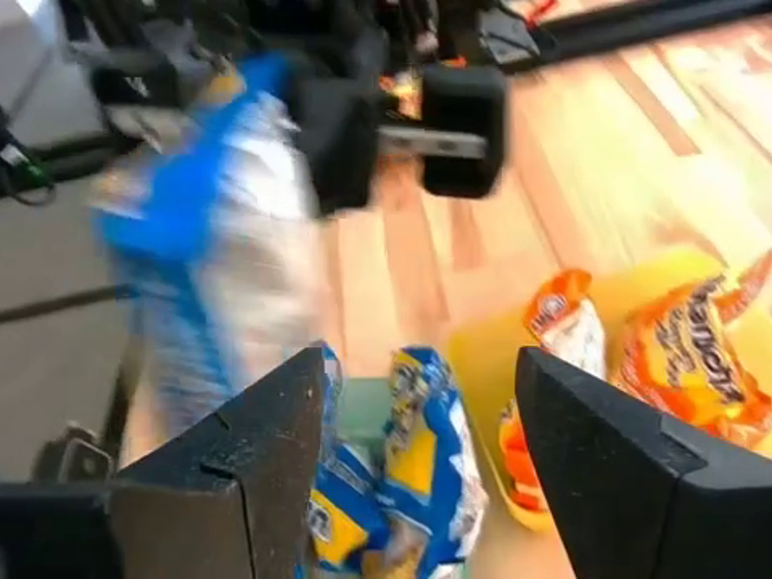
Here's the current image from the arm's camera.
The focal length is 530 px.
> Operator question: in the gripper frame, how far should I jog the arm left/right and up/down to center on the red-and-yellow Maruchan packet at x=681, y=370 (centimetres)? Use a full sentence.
Move the gripper 14.9 centimeters to the right and 8.3 centimeters down.
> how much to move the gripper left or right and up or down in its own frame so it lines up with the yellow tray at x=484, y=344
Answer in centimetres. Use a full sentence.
Move the gripper 6.5 centimeters to the right and 12.3 centimeters down.
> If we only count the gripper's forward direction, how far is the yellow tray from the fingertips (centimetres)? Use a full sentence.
The fingertips would draw even with the yellow tray after a forward move of 26.2 centimeters.
